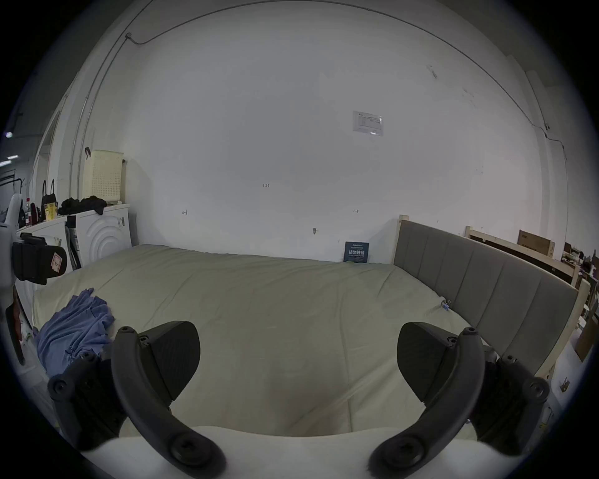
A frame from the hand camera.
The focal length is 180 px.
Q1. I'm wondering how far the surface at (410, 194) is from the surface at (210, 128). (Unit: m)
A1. approximately 1.548 m

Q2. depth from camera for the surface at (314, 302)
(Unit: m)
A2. approximately 0.650 m

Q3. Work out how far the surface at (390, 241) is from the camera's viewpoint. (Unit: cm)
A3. approximately 119.6 cm

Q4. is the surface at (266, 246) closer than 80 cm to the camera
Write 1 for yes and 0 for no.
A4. 0

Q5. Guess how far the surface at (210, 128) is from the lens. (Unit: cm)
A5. approximately 102.3 cm

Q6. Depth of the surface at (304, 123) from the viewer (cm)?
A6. approximately 102.3 cm

